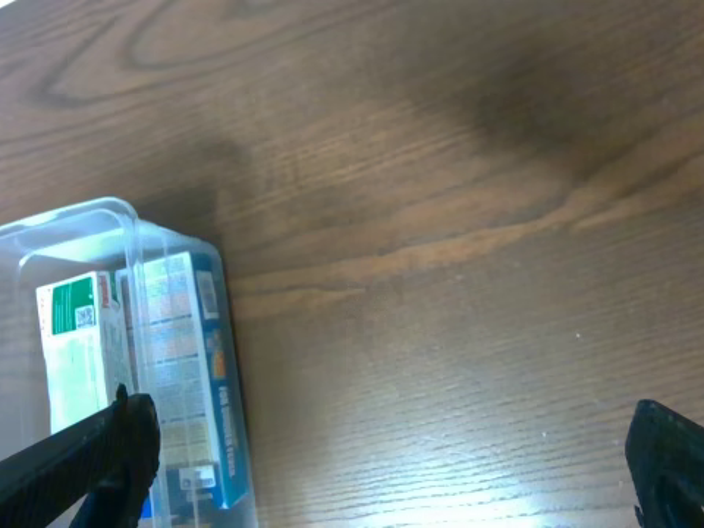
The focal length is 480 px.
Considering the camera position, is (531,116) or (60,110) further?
(60,110)

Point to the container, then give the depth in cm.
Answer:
(52,232), 30.1 cm

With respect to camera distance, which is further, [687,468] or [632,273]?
[632,273]

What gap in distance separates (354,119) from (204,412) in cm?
22.1

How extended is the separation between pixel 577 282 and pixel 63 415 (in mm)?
331

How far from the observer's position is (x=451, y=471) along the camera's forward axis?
29.2 centimetres

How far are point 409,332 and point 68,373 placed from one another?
220 millimetres

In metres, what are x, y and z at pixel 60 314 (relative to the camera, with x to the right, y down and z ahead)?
(-0.188, 0.033, 0.324)

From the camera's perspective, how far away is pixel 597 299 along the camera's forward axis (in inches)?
10.74

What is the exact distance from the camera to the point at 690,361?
0.254 meters

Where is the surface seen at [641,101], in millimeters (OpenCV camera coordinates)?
(177, -99, 275)

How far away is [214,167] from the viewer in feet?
1.214

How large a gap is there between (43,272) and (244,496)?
202mm

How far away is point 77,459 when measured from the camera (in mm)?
77

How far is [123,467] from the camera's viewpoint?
87mm

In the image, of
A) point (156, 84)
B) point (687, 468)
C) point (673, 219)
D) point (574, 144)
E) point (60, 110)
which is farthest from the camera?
point (60, 110)

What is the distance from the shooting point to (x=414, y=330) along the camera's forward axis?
308mm

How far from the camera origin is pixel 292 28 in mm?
359
